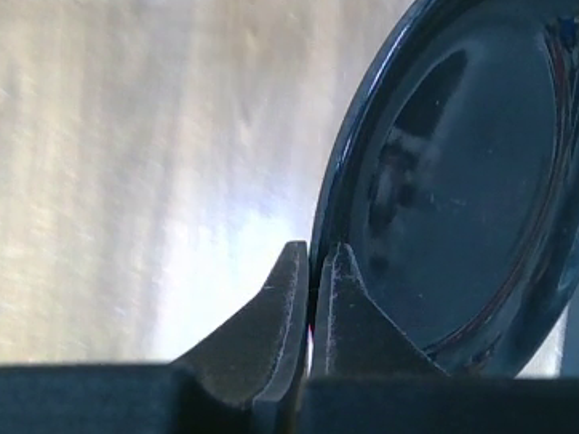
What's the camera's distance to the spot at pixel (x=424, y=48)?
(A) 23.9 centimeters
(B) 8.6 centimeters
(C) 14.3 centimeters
(C) 14.3 centimeters

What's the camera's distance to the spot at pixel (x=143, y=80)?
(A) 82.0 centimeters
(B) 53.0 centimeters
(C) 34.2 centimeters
(C) 34.2 centimeters

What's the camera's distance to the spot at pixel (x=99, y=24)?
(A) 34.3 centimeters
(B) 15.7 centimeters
(A) 34.3 centimeters

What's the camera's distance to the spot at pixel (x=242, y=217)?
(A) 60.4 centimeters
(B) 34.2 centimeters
(B) 34.2 centimeters

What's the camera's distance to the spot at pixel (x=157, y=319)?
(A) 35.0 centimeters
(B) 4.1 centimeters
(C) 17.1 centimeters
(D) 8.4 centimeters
(A) 35.0 centimeters

